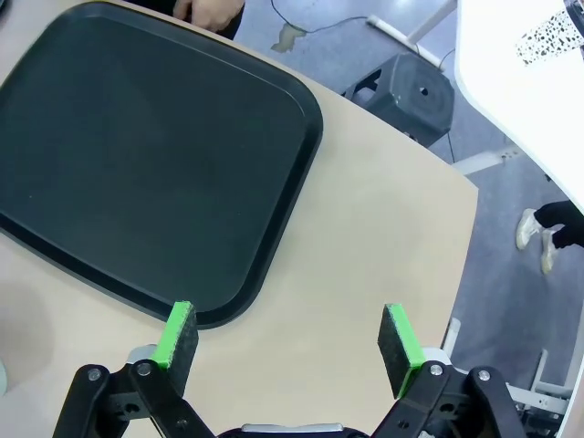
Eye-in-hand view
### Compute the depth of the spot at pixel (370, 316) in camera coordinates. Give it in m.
0.330 m

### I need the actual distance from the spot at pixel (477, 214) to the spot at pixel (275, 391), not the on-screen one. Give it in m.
1.514 m

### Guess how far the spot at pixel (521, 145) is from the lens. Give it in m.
0.470 m

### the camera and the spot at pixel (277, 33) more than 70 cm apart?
yep

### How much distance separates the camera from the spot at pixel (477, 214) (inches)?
57.6 in

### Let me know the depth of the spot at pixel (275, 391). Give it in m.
0.292 m

